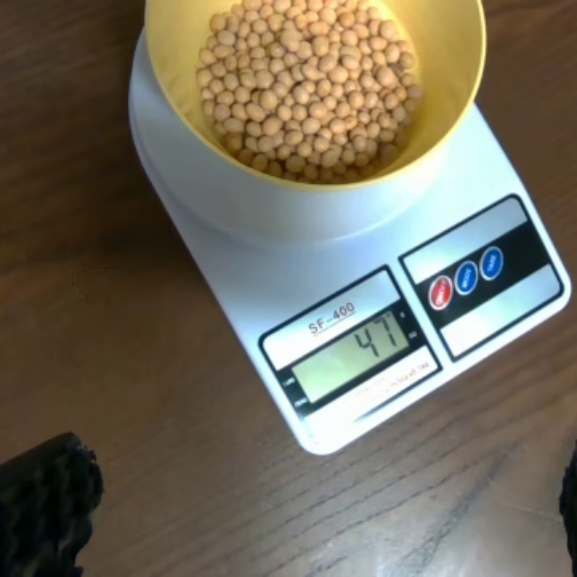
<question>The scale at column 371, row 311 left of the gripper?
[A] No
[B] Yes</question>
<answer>A</answer>
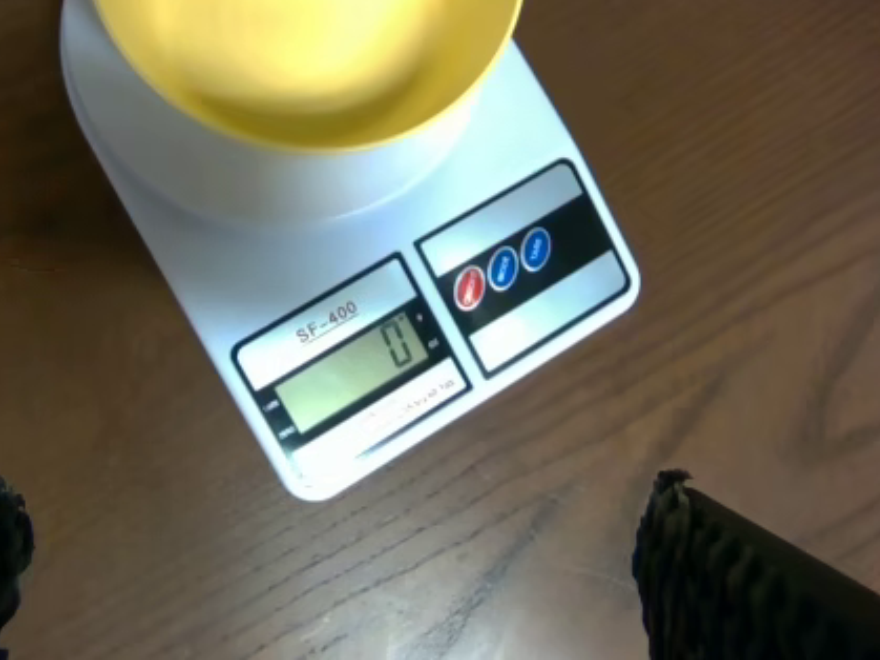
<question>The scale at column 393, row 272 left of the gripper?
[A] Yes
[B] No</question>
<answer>B</answer>
